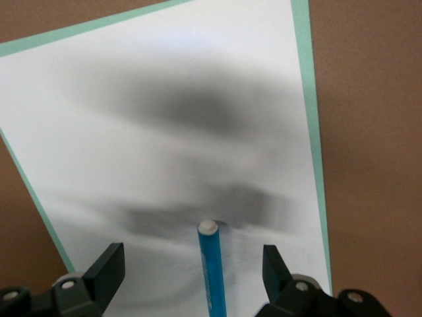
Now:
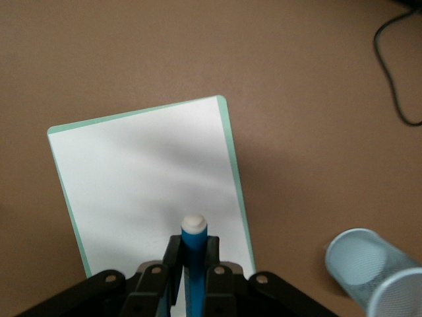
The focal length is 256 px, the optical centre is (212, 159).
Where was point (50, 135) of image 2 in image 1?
out of view
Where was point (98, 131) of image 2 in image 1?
[61, 60]
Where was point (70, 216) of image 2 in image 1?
[37, 207]
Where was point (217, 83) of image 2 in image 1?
out of view
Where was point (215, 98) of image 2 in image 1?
out of view
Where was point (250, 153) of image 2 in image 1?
[344, 94]
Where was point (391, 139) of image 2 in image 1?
out of view
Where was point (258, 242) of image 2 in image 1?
[340, 241]
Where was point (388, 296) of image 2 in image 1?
out of view
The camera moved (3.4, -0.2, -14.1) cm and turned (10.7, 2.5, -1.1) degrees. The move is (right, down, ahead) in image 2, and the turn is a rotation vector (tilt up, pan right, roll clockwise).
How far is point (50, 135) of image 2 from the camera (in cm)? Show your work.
Match in image 1: out of view, so can't triangulate
Estimated depth ≈ 31.2 cm
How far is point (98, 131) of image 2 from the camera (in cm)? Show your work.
Match in image 1: (61, 60)
Lens distortion: small
Without the rotation = (61, 60) rotated by (-10.7, -2.5, 1.1) degrees = (56, 107)
Shift in x = 56 - 98 = -42 px
Pixels from centre = 56 - 212 = -156 px
Depth = (focal length × move right - pixels from centre × move ahead) / shift = (256 × 3.4 - (-156) × (-14.1)) / (-42) = (870.4 - 2199.6) / (-42) = -1329.2 / (-42) = 31.6 cm
